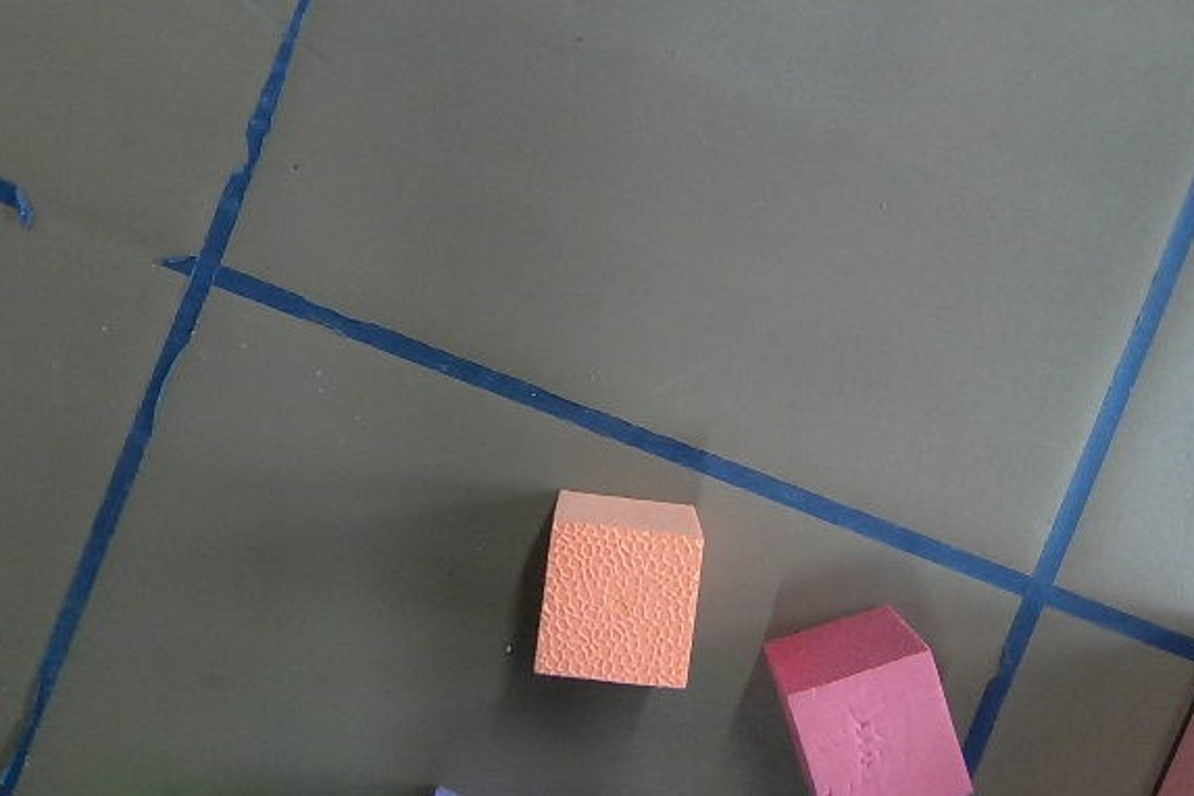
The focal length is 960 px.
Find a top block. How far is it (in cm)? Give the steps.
Location: (624, 557)
Opposite edges: (610, 679), (632, 499)
Apparent span = √((632 - 610)² + (679 - 499)²) = 181 px
True span ≈ 7.3 cm
Distance = focal length × true span / apparent span = 960 × 7.3 / 181 = 38.7 cm
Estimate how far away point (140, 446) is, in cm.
42.3
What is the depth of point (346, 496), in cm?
42.6
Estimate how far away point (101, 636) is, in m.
0.42
